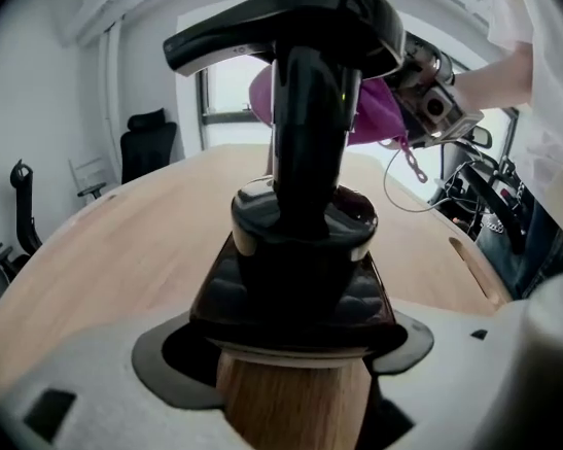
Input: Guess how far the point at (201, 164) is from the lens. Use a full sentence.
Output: The point at (201, 164) lies at roughly 41.3cm from the camera.
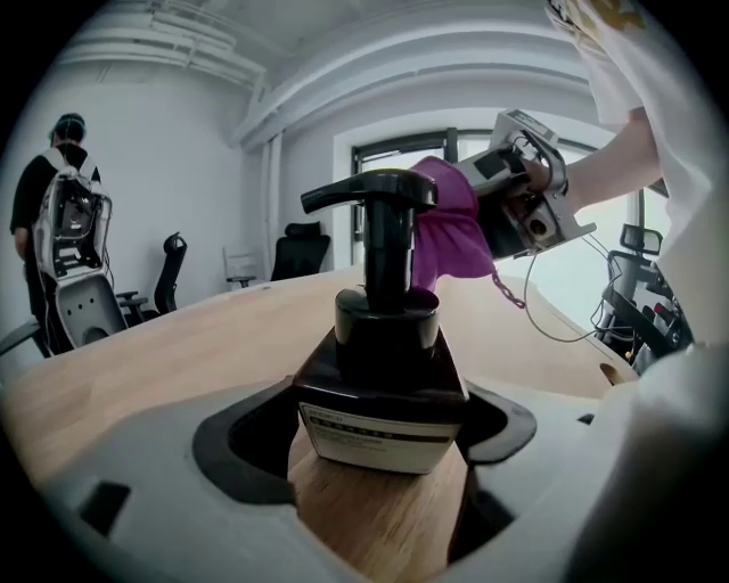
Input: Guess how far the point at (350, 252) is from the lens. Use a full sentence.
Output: The point at (350, 252) lies at roughly 162.7cm from the camera.
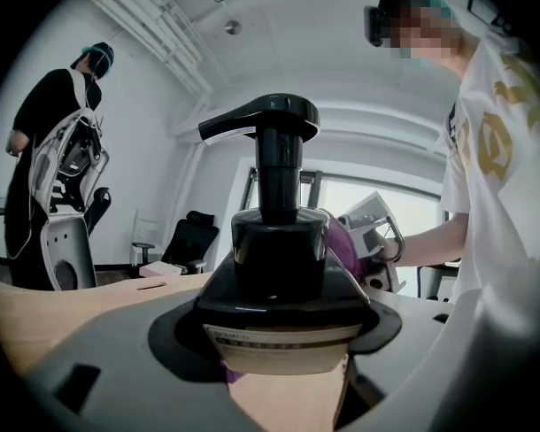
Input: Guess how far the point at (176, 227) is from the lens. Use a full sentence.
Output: The point at (176, 227) lies at roughly 133.0cm from the camera.
